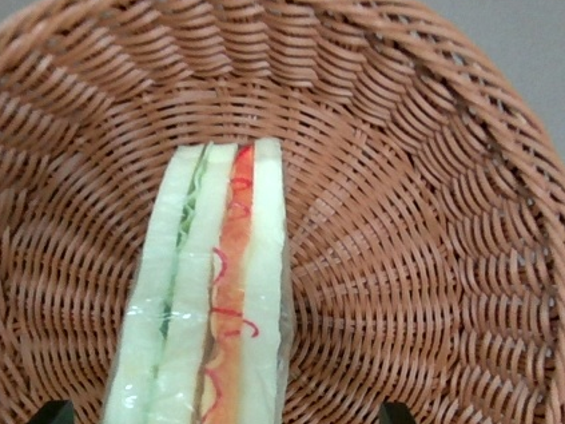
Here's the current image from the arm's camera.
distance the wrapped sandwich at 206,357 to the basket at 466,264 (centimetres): 13.9
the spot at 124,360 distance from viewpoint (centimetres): 15.7
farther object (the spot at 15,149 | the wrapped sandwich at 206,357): spot at 15,149
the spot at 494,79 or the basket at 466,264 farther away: basket at 466,264
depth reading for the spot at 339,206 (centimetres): 23.9
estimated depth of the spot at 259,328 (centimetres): 16.4
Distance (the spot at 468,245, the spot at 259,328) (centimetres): 11.9
